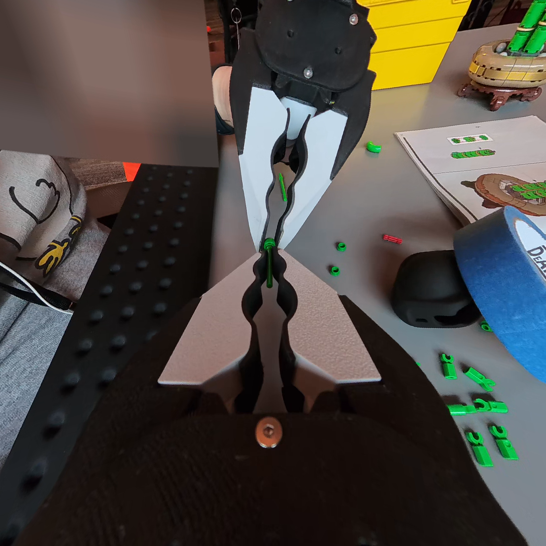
depth to the surface at (74, 218): 9.3 in
the surface at (320, 286) compared to the surface at (34, 426), nearer: The surface at (320, 286)
farther item, the surface at (241, 275) vs the surface at (0, 341): The surface at (0, 341)
depth reading for the surface at (361, 25): 5.5 in
the surface at (82, 395) camera range: 5.4 in
Distance (the surface at (82, 395), the surface at (74, 218)): 7.3 in
